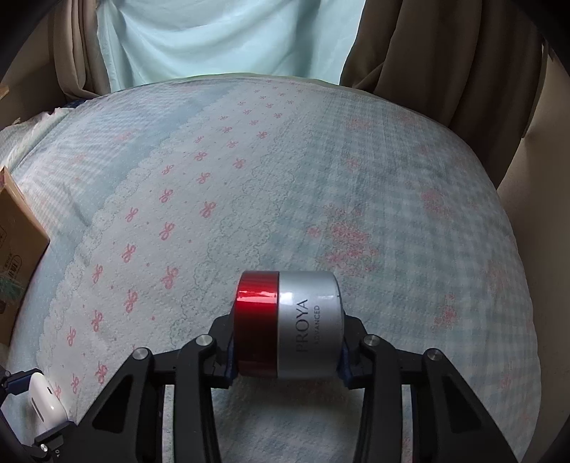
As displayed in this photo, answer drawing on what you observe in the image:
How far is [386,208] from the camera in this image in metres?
0.171

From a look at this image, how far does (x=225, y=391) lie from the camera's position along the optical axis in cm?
9.6

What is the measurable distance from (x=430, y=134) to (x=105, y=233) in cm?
45.6

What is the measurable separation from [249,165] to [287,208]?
6.5 cm

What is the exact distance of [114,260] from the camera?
0.441 ft

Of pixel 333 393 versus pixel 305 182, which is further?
pixel 305 182

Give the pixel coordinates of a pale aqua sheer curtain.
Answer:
(221, 38)

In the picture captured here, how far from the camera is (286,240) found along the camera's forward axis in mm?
150

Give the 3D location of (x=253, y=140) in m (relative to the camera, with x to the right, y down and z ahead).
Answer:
(-0.035, -0.114, 0.221)

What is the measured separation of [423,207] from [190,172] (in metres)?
0.224

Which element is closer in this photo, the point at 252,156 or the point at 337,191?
the point at 337,191

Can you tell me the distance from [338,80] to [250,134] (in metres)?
0.559

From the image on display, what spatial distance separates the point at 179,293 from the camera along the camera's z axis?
4.96 inches

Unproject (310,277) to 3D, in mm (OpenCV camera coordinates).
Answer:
(11, 15, 94)

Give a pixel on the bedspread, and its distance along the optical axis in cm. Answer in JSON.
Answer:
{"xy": [409, 185], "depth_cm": 19.1}

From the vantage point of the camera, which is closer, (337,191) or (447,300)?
(447,300)

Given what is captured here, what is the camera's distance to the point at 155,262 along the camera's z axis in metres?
0.137

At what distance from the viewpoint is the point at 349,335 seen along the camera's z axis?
84 mm

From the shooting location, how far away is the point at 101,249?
0.138 metres
